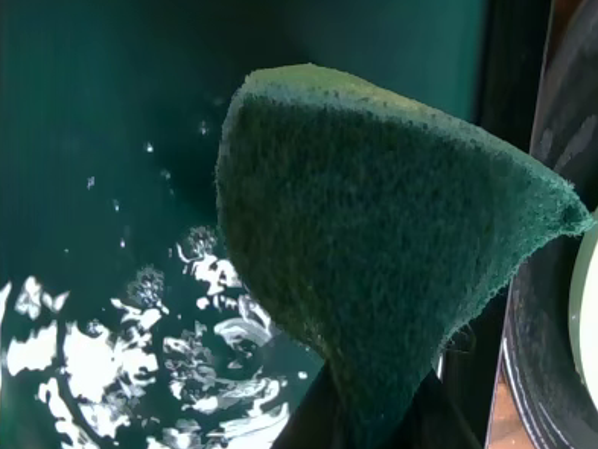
Q: What distance separates pixel [154, 169] from the camera?
a. 40 cm
b. 19 cm
A: b
Q: Estimate the distance between the camera and pixel [381, 209].
a. 13 cm
b. 38 cm
c. 22 cm
d. 8 cm
A: d
Q: Compute the norm of the vector from pixel [381, 209] to pixel [216, 440].
a. 34 cm
b. 8 cm
c. 4 cm
d. 17 cm
A: d
Q: Estimate, in the real 3D scene, the distance from pixel [154, 169] to pixel [472, 399].
a. 11 cm
b. 16 cm
A: b
Q: Which is the more distant of pixel [54, 257] and pixel [586, 291]?
a. pixel [586, 291]
b. pixel [54, 257]
A: a
Q: How far are pixel [505, 200] and pixel [586, 291] from each other?
a. 27 cm
b. 12 cm
c. 41 cm
d. 18 cm
A: d
Q: Is it pixel [505, 200] or pixel [472, 399] that's farther from the camera?
a. pixel [472, 399]
b. pixel [505, 200]
A: a
Q: In this picture, how far from the camera is pixel [216, 440]?
a. 21 cm
b. 34 cm
A: a
